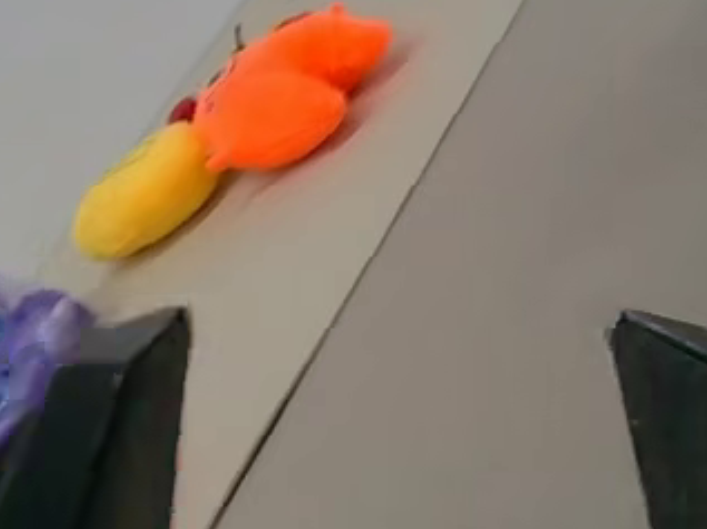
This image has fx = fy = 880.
What's the real length of the orange plush at (277,101), longest dimension?
10.6 cm
Quick one: depth of the orange plush at (277,101)?
41.8 cm
